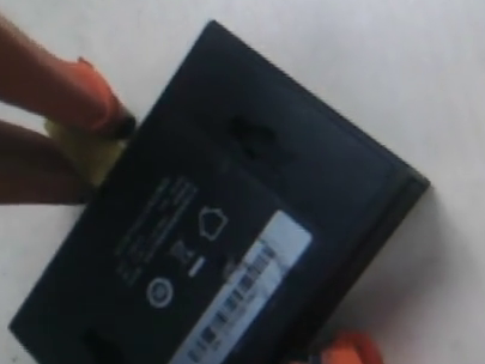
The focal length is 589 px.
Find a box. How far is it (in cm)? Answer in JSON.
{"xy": [205, 270], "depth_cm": 11.5}
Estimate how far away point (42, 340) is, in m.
0.128
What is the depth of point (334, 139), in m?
0.109
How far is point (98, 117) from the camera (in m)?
0.132
